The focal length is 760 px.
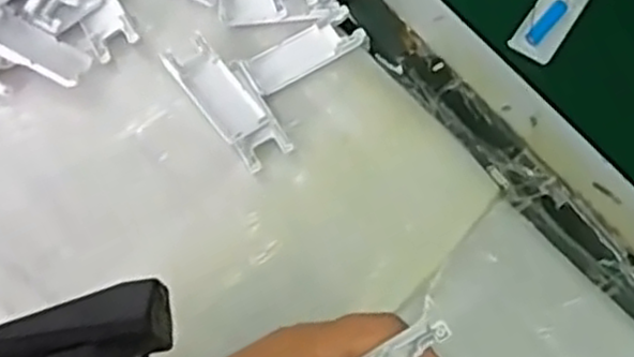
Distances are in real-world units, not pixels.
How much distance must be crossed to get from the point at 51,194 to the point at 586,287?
1.390 feet

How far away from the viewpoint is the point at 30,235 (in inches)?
25.37

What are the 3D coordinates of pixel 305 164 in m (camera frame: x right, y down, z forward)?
(-0.007, -0.012, 0.617)

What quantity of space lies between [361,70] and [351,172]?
0.095 meters

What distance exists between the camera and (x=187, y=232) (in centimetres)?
62.0

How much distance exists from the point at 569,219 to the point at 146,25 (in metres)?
0.401

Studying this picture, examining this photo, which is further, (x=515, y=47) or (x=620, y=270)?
(x=515, y=47)

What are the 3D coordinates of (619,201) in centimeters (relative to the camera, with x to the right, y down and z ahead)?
(24.6, 2.0, 59.5)

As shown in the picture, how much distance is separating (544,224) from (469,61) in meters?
0.160

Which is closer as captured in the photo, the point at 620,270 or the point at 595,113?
the point at 620,270

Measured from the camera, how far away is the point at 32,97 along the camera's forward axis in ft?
2.247

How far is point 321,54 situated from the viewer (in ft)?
2.161

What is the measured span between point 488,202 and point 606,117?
0.148m

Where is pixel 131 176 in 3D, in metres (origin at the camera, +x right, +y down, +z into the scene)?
(-0.143, -0.003, 0.636)

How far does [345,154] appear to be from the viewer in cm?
61.2

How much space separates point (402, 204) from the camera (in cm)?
59.2

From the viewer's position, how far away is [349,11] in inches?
26.42

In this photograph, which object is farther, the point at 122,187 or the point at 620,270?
the point at 122,187

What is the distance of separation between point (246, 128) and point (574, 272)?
0.932 feet

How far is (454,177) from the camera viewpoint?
0.593m

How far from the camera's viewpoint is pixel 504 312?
1.875 feet
